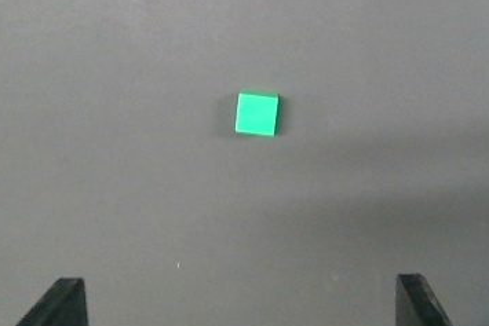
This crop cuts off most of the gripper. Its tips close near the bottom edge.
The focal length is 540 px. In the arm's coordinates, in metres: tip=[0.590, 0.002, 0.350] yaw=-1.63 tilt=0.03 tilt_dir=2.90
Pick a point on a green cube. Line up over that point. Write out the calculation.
Green cube: at (258, 113)
Where the gripper would land: (268, 137)
Offset right in the picture ≈ -0.008 m
Offset up in the picture ≈ 0.023 m
Picture right, in the arm's axes = (cos(yaw), sin(yaw)) = (cos(-1.63), sin(-1.63)) = (-0.059, -0.998)
Picture up, in the arm's axes = (-sin(yaw), cos(yaw)) = (0.998, -0.059)
Move = offset right × picture right + offset up × picture up = -0.008 × (-0.059, -0.998) + 0.023 × (0.998, -0.059) = (0.023, 0.007) m
Goal = tip + move = (0.590, 0.002) + (0.023, 0.007) = (0.613, 0.009) m
Length of the move = √(0.023² + 0.007²) = 0.024 m
Lined up before the move (within 0.02 m)? 0.024 ≥ 0.02, so no
